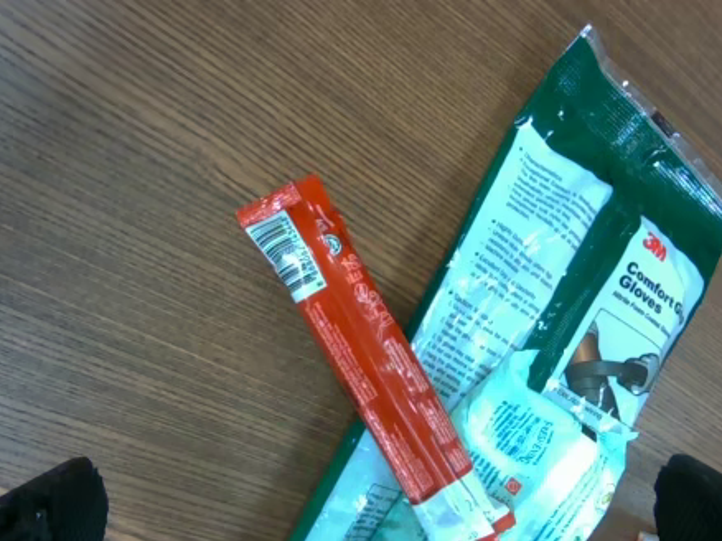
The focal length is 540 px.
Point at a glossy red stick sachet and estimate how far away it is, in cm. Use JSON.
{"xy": [366, 371], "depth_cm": 19.1}
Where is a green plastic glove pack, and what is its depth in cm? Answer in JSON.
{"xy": [581, 314], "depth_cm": 23.3}
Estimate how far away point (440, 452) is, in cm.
19.1
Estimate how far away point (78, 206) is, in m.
0.172
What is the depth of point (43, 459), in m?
0.177
